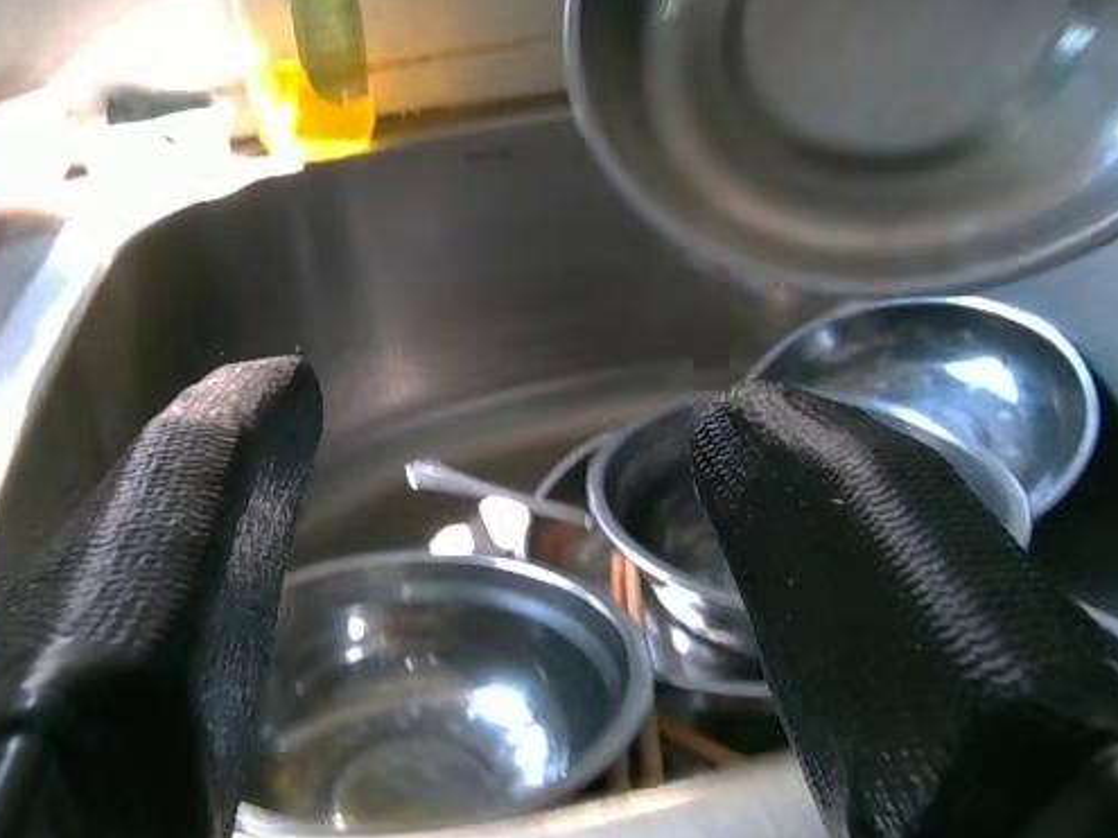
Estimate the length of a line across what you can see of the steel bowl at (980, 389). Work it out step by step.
Actual size: about 13.3 cm
Endpoints: (831, 314), (1093, 447)
Size in pixels = sqrt((1093 - 831)^2 + (447 - 314)^2) = 294 px
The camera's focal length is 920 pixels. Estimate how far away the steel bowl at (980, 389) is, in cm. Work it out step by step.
Distance = focal length * actual size / size in pixels = 920 * 13.3 / 294 = 41.6 cm
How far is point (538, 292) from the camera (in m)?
0.569
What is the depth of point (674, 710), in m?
0.326
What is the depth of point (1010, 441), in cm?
43.5
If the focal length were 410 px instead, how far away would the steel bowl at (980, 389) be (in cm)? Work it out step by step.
Distance = focal length * actual size / size in pixels = 410 * 13.3 / 294 = 18.5 cm
